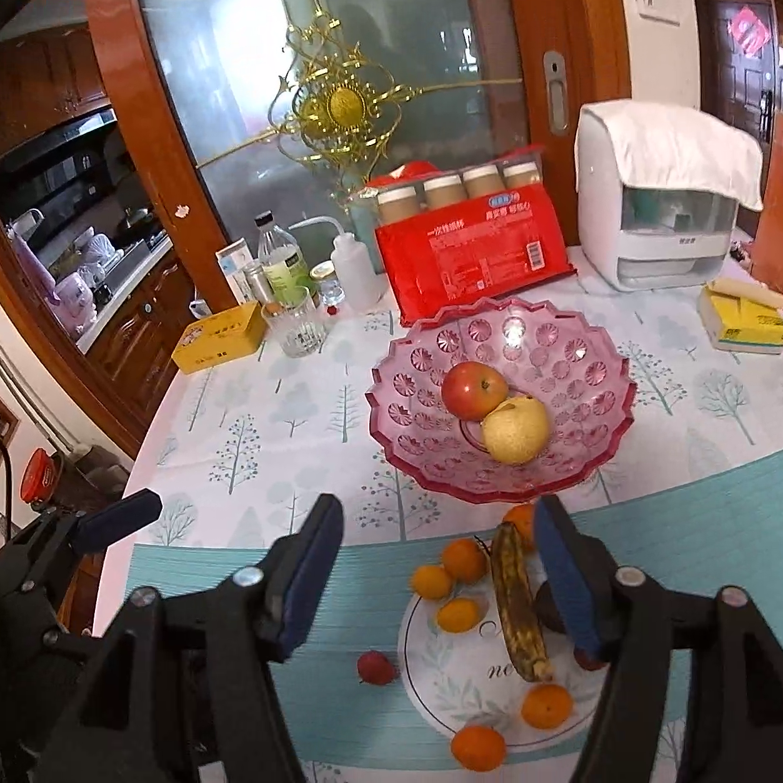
For the small red fruit @ (375, 668) to get to the yellow fruit @ (517, 428), it must be dragged across the image to the right.
Compared with the pink dish @ (555, 358), the small red fruit @ (375, 668) sits to the left in the photo.
the red apple @ (475, 389) is the destination; in depth from the camera, the small red fruit @ (375, 668) goes farther
Vertical direction of the pink dish @ (555, 358) from the small red fruit @ (375, 668) in the frame: up
Along the image's vertical axis, the small red fruit @ (375, 668) is displaced from the red apple @ (475, 389) in this direction: down.
depth from camera, the small red fruit @ (375, 668) vs the pink dish @ (555, 358): closer
